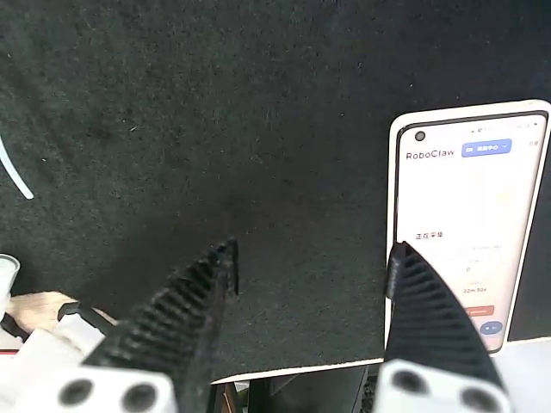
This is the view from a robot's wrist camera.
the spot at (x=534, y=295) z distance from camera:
9 inches
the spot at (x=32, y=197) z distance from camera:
8 inches
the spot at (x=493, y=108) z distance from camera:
7 inches
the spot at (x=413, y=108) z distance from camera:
7 inches
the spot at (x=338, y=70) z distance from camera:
7 inches
